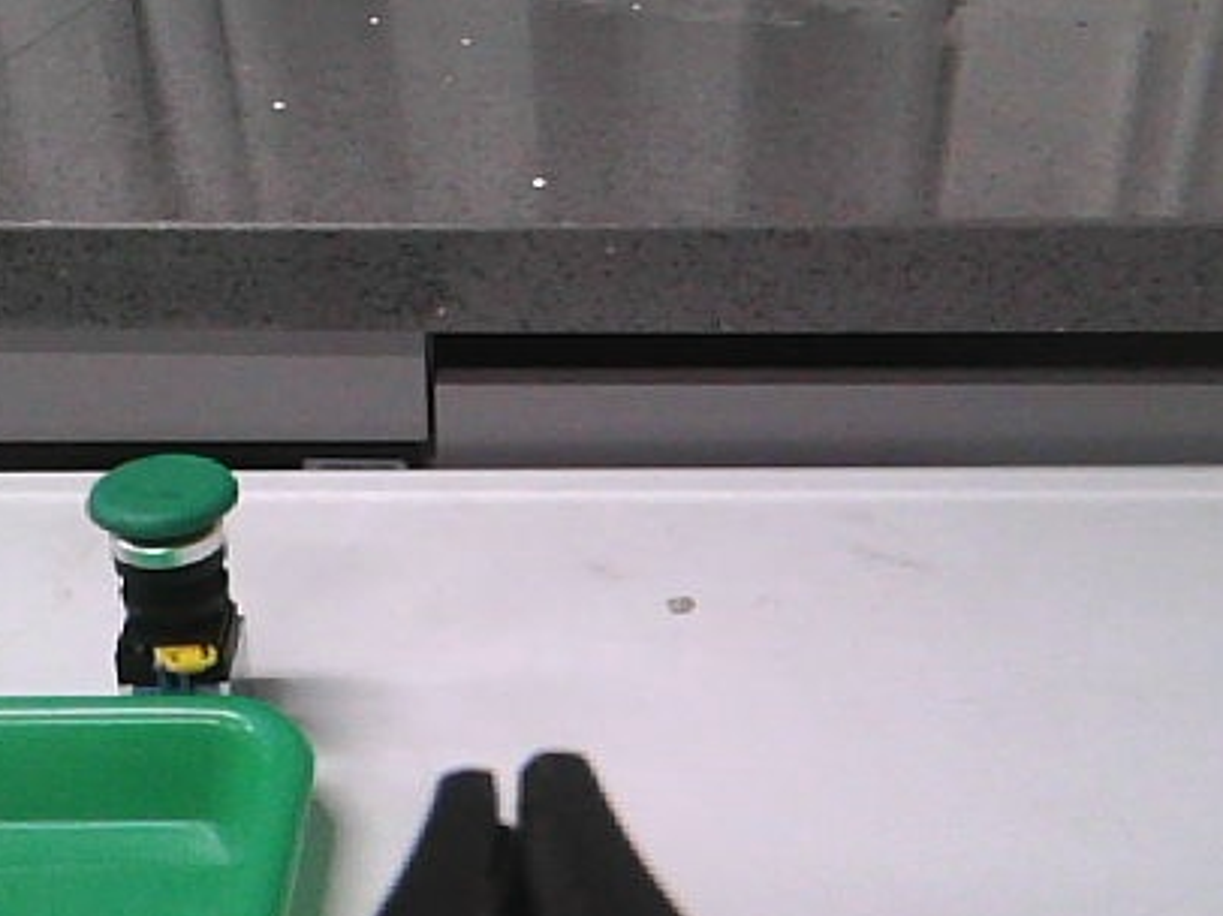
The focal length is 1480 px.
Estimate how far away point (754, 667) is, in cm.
44.6
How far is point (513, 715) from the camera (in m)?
0.43
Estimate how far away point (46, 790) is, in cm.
38.5
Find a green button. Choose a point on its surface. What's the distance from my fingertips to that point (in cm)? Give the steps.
Where the fingertips would meet: pixel (537, 875), depth ≈ 11.7 cm
Green button: pixel (170, 495), depth ≈ 38.3 cm
Ahead = object depth − fingertip depth = 38.3 − 11.7 = 26.6 cm
Right of the fingertips ≈ -8.8 cm
Down from the fingertips ≈ -2.5 cm
Straight-line distance = √(ahead² + right² + down²) = √(26.6² + (-8.8)² + (-2.5)²) = 28.1 cm
